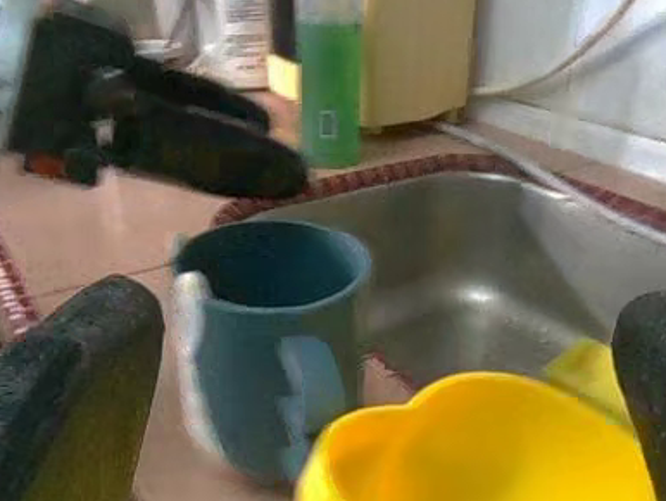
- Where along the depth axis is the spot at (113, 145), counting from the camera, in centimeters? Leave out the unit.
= 25.9
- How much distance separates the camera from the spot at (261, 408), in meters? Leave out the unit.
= 0.262
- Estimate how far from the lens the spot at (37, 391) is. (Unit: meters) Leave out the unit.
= 0.066
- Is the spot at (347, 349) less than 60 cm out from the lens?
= Yep.
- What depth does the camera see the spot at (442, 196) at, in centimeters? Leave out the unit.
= 71.4
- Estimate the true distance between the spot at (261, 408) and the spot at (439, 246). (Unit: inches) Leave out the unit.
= 19.4
